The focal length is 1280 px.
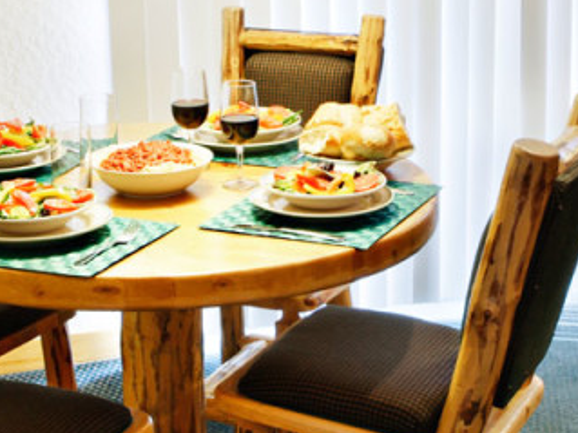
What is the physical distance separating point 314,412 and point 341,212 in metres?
0.31

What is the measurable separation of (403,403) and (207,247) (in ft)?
1.25

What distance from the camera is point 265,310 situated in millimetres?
3473

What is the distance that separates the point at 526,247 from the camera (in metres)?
1.79

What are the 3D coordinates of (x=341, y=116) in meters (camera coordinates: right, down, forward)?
(0.10, -0.19, 2.37)

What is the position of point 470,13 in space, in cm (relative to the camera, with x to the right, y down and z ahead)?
(50, -56, 350)

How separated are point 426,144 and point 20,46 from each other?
1125 mm

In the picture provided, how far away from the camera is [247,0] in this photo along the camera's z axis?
3.32m

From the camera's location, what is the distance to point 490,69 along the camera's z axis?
139 inches

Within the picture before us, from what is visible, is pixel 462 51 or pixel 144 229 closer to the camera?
pixel 144 229

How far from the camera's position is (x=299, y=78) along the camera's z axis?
292 cm

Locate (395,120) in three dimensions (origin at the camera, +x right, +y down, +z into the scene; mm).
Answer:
(196, -176, 2337)

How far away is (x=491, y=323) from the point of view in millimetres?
1845

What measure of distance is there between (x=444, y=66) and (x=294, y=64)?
731mm

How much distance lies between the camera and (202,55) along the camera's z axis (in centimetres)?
330

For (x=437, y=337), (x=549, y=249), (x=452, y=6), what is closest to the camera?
(x=549, y=249)

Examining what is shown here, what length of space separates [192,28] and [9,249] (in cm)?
144

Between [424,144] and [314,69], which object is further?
[424,144]

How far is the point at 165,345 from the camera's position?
2.32 m

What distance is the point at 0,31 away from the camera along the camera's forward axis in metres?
3.21

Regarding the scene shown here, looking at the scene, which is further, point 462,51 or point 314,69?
point 462,51

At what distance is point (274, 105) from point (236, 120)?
667 mm

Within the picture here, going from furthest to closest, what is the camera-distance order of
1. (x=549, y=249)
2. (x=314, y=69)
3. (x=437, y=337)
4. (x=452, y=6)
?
(x=452, y=6) → (x=314, y=69) → (x=437, y=337) → (x=549, y=249)
